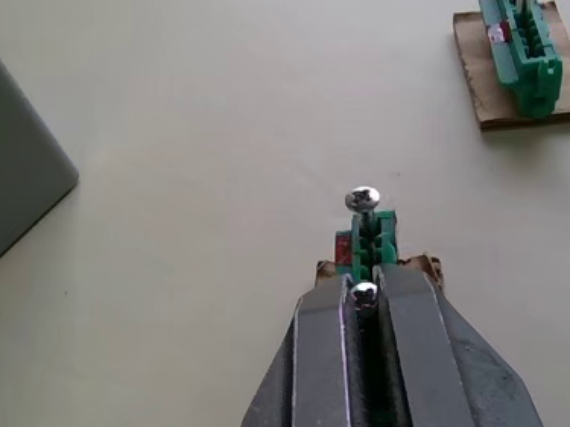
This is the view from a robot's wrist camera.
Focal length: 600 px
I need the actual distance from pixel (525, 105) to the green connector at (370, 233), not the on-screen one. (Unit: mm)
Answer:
Straight line: 59 mm.
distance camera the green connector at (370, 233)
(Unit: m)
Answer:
About 0.116 m.
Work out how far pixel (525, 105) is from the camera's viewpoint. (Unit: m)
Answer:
Pixel (525, 105) sits about 0.145 m away.
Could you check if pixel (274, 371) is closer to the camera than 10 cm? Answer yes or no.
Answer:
yes
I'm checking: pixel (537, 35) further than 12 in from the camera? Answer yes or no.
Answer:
no
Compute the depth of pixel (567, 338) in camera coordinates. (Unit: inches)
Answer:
The depth is 4.3 in.
